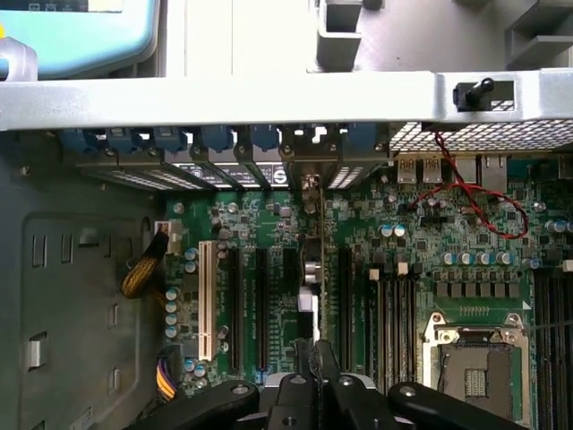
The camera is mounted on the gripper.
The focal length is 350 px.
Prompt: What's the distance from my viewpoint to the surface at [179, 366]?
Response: Depth: 0.262 m.

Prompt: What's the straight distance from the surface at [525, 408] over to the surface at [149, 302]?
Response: Somewhere around 0.283 m.

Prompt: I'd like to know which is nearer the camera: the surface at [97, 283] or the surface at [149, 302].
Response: That's the surface at [97, 283].

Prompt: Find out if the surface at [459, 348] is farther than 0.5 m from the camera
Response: Nope.

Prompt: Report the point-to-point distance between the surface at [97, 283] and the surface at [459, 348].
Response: Straight line: 0.247 m.

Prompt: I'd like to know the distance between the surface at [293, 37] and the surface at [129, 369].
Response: Roughly 0.280 m in a straight line.

